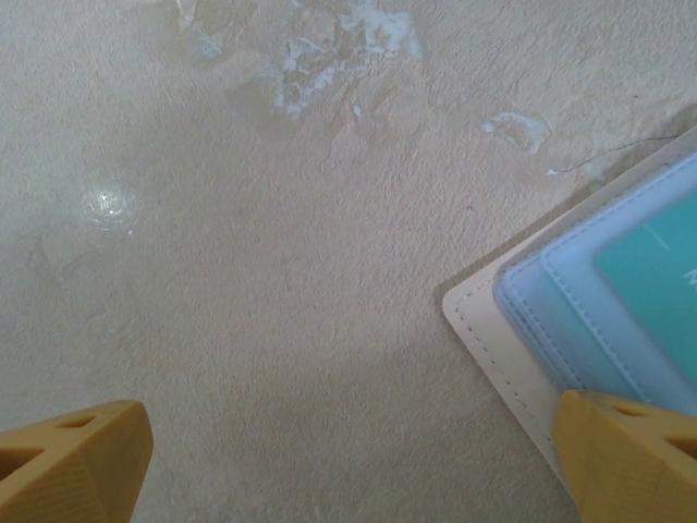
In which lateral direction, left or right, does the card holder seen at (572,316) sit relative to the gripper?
right
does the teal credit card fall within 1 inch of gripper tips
no
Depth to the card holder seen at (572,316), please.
roughly 4 inches
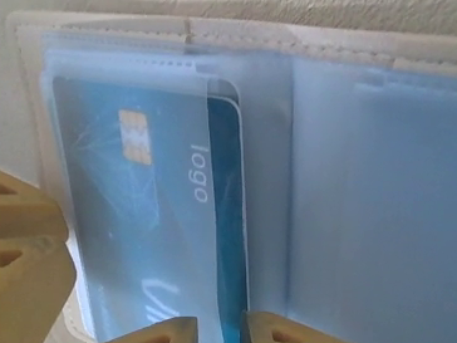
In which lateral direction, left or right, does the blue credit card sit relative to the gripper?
left
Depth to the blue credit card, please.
roughly 4 inches
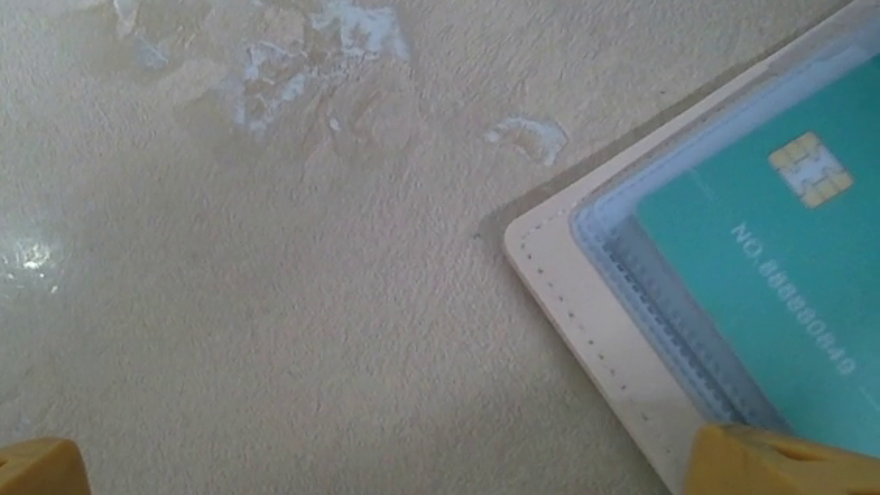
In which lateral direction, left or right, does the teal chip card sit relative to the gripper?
right
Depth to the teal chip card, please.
roughly 4 inches
